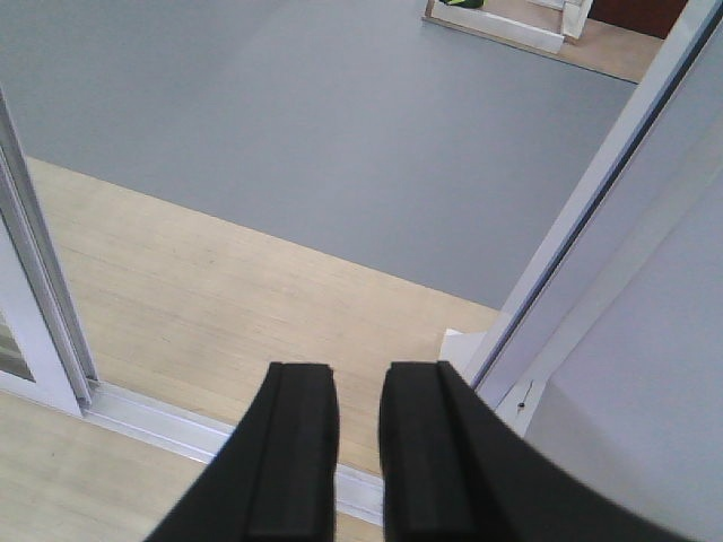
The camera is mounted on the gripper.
Prompt: Can you tell how far the floor track @ (171, 429) is from the camera?
[A] 1751 millimeters
[B] 1071 millimeters
Response: B

Prompt: Is the spot at pixel (501, 281) more remote from the camera than the spot at pixel (17, 413)?
[A] Yes
[B] No
Response: A

Prompt: Which sits in front relative to the camera, the spot at pixel (359, 228) or the spot at pixel (623, 175)?
[A] the spot at pixel (623, 175)
[B] the spot at pixel (359, 228)
Response: A

Prompt: Distance of the spot at pixel (238, 37) from the lens?
[A] 9952 millimeters
[B] 4632 millimeters
[C] 21381 millimeters
[D] 2156 millimeters
Response: D

Prompt: distance from the floor track @ (171, 429) to the spot at pixel (348, 408)?
[A] 350 millimeters
[B] 161 millimeters
[C] 74 millimeters
Response: A

Prompt: How much distance separates the camera from the spot at pixel (348, 408)?
[A] 565 millimeters
[B] 1173 millimeters
Response: B

Prompt: Estimate how far from the lens the spot at pixel (217, 479) is.
[A] 83 millimeters
[B] 10 millimeters
[C] 21 millimeters
[D] 41 millimeters
Response: A

